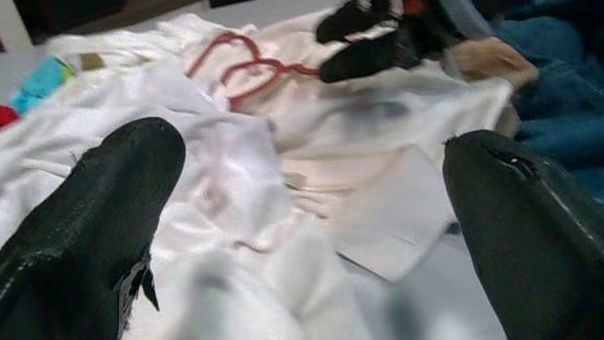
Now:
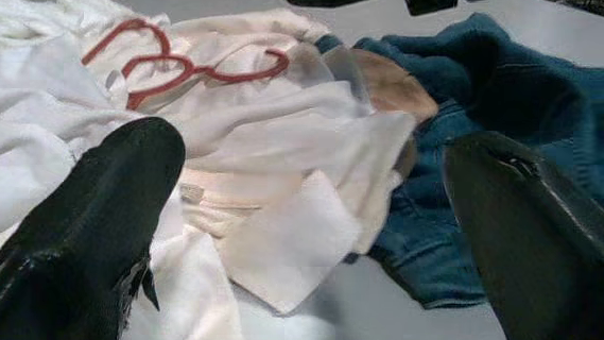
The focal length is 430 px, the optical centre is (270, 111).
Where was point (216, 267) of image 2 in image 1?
[322, 244]
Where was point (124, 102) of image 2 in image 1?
[226, 106]
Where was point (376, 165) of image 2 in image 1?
hidden
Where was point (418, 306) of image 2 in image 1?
hidden
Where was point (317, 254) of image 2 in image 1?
[420, 225]
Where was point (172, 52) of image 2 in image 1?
[262, 57]
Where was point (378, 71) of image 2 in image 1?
[467, 45]
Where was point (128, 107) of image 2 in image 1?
[231, 110]
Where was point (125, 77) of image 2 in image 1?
[225, 84]
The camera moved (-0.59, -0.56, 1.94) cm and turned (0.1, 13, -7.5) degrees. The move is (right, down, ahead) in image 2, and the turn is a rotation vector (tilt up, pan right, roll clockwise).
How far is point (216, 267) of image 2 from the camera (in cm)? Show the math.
Match in image 1: (322, 244)
Lens distortion: small
Corrected for the turn = (322, 244) rotated by (-0.1, -13, 7.5) degrees = (206, 244)
Shift in y = 244 - 267 = -23 px
Pixels from centre = 244 - 111 = 133 px
Depth = (focal length * move down - pixels from centre * move ahead) / shift = (430 * (-0.56) - 133 * 1.94) / (-23) = (-240.8 - 258.02) / (-23) = -498.82 / (-23) = 21.7 cm
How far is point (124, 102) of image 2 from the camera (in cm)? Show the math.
Match in image 1: (226, 106)
Lens distortion: small
Corrected for the turn = (226, 106) rotated by (-0.1, -13, 7.5) degrees = (125, 94)
Shift in y = 94 - 102 = -8 px, too small to triangulate
Estimated depth ~ 32.4 cm
